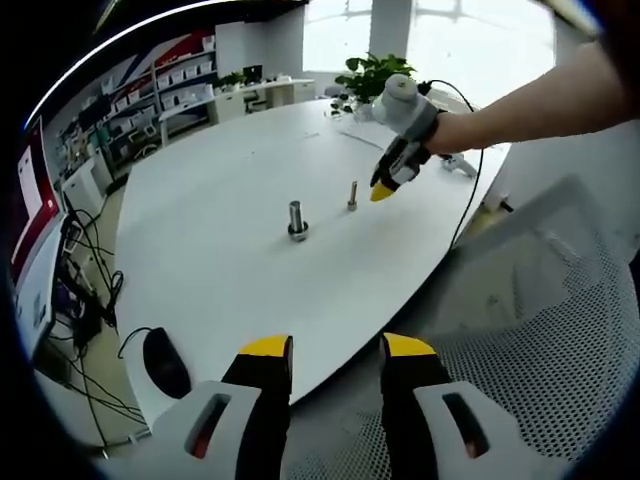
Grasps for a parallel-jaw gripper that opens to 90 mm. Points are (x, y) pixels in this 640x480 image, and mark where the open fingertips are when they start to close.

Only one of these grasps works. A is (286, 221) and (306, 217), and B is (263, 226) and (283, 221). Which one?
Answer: A

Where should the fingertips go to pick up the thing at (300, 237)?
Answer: [[278, 225], [314, 215]]

